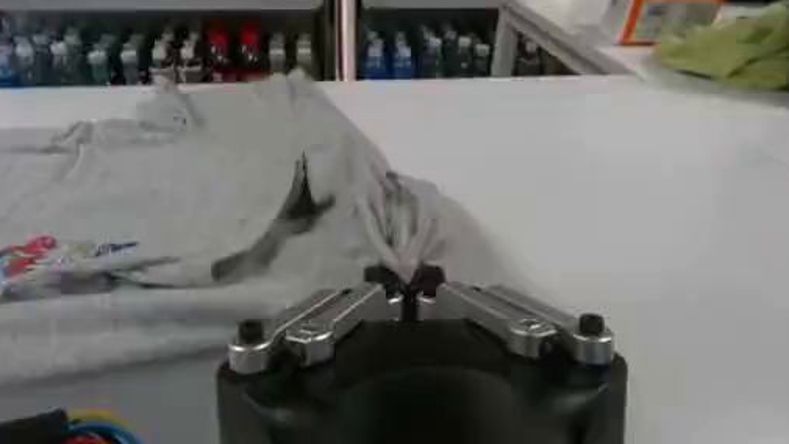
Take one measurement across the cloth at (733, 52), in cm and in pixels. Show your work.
Actual size ~ 8.8 cm
Endpoints: (724, 23), (744, 87)
Apparent size = sqrt((744 - 724)**2 + (87 - 23)**2) = 67 px
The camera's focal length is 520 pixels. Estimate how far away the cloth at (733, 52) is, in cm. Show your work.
Depth = focal length * actual size / apparent size = 520 * 8.8 / 67 = 68.3 cm
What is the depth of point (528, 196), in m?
0.413
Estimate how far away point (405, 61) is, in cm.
136.3
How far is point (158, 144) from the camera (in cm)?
43.9
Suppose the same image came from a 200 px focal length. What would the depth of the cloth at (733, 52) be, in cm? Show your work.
Depth = focal length * actual size / apparent size = 200 * 8.8 / 67 = 26.3 cm
